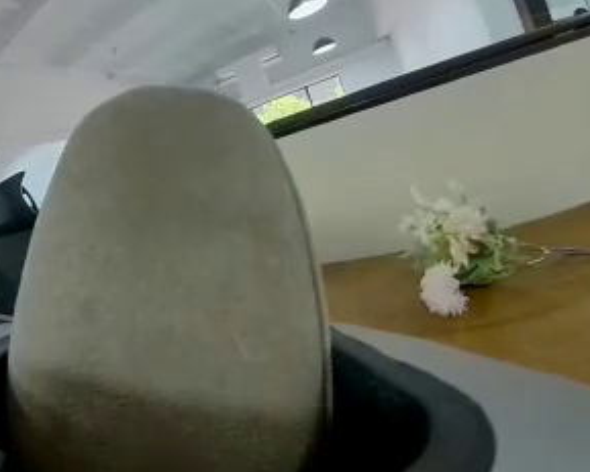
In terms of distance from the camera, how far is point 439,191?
55.3cm

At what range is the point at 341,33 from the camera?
5.512 meters

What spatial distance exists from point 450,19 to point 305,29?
11.442 feet

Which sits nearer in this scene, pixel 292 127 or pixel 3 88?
pixel 292 127

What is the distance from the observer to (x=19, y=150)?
3290 mm

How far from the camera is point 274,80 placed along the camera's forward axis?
5882 millimetres

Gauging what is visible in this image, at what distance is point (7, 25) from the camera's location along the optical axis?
210.1 cm

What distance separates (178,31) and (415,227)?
543.2 cm

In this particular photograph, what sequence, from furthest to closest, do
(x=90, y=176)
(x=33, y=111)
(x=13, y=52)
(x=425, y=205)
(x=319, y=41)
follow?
(x=319, y=41), (x=33, y=111), (x=13, y=52), (x=425, y=205), (x=90, y=176)

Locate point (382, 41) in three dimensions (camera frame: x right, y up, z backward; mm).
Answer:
(1887, 3504, -5366)

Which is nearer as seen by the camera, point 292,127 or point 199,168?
point 199,168

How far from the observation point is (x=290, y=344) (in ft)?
0.284

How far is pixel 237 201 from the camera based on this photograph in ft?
0.289

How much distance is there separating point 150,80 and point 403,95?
6074 mm

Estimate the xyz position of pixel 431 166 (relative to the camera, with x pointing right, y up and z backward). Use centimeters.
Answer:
(24.1, 11.0, -54.5)

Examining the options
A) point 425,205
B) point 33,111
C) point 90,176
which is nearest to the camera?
point 90,176

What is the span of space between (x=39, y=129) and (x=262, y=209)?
17.812ft

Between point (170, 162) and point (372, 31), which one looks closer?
point (170, 162)

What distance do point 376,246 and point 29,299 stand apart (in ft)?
1.910

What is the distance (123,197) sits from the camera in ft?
0.239

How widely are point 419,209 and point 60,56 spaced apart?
5.442 metres

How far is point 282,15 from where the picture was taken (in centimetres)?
499.1

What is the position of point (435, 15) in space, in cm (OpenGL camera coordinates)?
(176.5, 230.3, -302.9)
